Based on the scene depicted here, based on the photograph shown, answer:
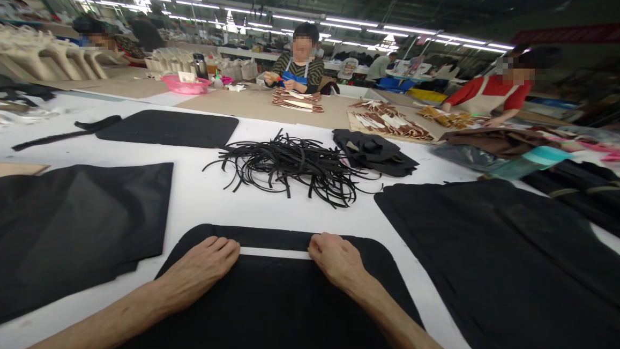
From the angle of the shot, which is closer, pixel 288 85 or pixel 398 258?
pixel 398 258

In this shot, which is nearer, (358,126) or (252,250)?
(252,250)

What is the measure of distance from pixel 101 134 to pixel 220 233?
2.080ft

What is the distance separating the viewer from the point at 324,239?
0.325 meters

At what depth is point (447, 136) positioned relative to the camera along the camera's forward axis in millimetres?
899

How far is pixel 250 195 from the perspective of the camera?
0.425 m

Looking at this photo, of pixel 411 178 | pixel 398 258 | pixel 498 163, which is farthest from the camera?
pixel 498 163

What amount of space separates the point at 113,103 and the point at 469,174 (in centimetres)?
165.1

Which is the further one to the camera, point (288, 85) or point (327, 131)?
point (288, 85)

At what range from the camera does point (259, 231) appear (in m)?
0.361

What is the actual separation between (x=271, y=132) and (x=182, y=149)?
355 mm

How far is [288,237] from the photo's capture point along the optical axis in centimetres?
36.1

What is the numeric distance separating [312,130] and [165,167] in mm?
622

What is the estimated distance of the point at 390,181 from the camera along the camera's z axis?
2.053 ft

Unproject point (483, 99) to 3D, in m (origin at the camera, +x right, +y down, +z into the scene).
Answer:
(1.464, -0.869, 1.602)

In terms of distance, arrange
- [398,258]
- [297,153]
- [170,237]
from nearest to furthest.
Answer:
[170,237]
[398,258]
[297,153]

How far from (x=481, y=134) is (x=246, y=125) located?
996 millimetres

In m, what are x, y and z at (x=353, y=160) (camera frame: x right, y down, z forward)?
(0.155, -0.071, 0.645)

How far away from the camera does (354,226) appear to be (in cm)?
43.5

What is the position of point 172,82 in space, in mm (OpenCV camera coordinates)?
(-808, -719, 803)

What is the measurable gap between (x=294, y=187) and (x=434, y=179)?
56.2 cm

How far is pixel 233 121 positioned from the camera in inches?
27.62

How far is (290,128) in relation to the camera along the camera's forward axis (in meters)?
0.765
